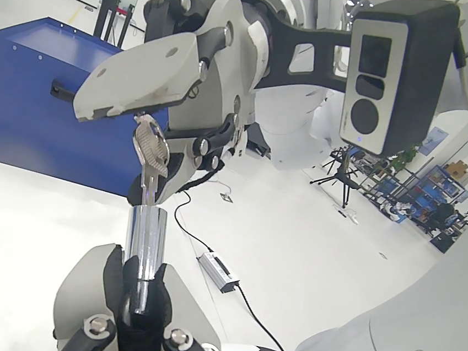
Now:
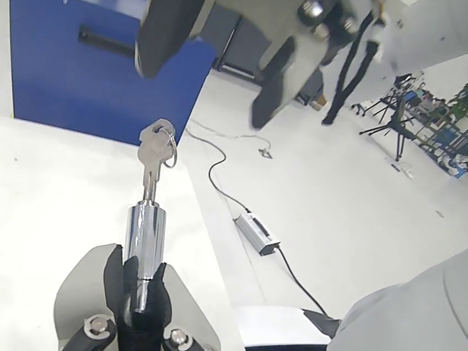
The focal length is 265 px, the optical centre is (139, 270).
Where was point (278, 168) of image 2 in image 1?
[238, 211]
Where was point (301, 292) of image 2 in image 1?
[260, 329]
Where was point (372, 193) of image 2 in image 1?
[321, 236]
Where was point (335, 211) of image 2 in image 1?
[289, 252]
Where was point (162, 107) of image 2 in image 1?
[127, 157]
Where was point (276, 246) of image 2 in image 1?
[236, 284]
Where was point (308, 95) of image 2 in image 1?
[264, 147]
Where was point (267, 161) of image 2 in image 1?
[228, 204]
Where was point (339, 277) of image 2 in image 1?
[294, 314]
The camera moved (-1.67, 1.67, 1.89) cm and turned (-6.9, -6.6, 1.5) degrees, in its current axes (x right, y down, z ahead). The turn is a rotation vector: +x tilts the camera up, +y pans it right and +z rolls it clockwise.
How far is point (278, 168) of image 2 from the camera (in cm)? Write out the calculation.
In image 1: (238, 211)
Lens distortion: small
With the camera's turn undone = (238, 211) rotated by (6.9, 6.6, -1.5) degrees = (277, 169)
Disparity in x = 277 − 278 = -1 px, too small to triangulate
Depth by eye ≈ 226.8 cm
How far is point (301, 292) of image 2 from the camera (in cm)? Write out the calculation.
In image 1: (260, 329)
Lens distortion: small
With the camera's turn undone = (260, 329) rotated by (6.9, 6.6, -1.5) degrees = (297, 295)
Disparity in x = 297 − 301 = -4 px, too small to triangulate
Depth by eye ≈ 140.9 cm
